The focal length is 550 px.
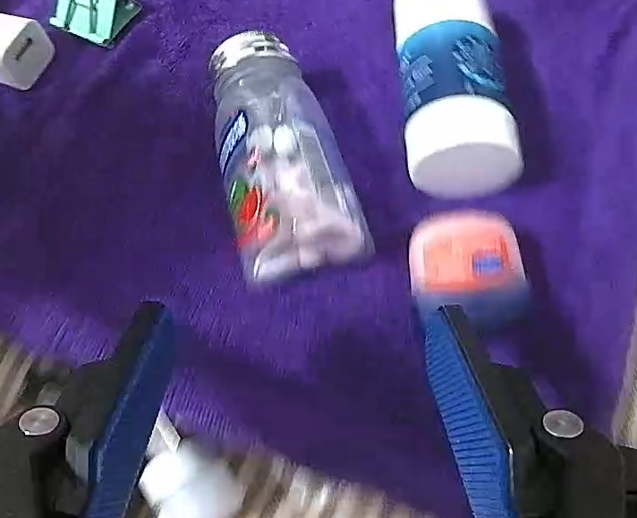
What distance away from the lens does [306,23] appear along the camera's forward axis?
210mm

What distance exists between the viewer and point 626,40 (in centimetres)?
16.5

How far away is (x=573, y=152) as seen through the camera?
0.179 meters

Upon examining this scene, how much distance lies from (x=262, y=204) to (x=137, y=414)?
2.90 inches

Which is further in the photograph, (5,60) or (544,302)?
(5,60)

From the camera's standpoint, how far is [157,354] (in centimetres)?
10.2

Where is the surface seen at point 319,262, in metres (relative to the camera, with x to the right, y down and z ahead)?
(0.000, 0.001, 0.163)

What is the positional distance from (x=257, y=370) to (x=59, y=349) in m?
0.058

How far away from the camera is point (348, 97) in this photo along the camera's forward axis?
0.639ft

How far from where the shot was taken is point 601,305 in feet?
0.445

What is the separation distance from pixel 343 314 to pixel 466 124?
2.61 inches

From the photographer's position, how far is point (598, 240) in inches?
5.83

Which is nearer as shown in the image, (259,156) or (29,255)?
(259,156)

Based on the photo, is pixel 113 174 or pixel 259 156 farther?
pixel 113 174

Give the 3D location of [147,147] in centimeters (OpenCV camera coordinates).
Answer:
(-6.4, -4.0, 19.4)

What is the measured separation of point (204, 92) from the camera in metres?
0.201

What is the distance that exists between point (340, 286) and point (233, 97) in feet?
0.218
